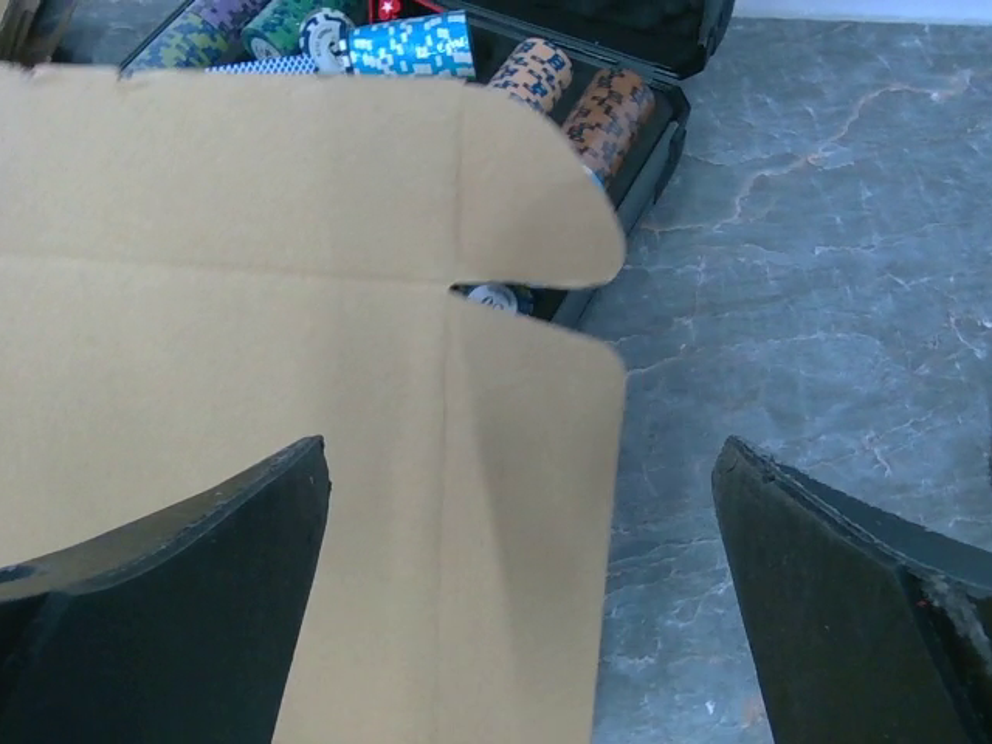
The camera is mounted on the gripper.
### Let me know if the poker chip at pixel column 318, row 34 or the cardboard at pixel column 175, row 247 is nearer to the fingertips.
The cardboard

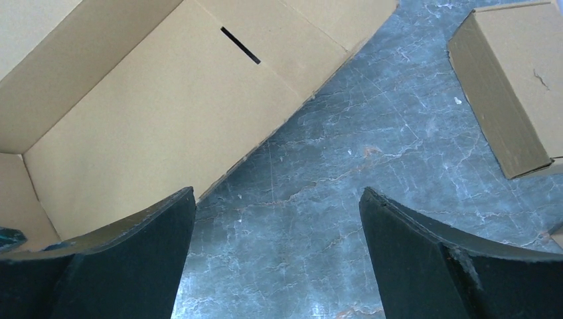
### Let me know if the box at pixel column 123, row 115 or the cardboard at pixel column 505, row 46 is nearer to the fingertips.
The box

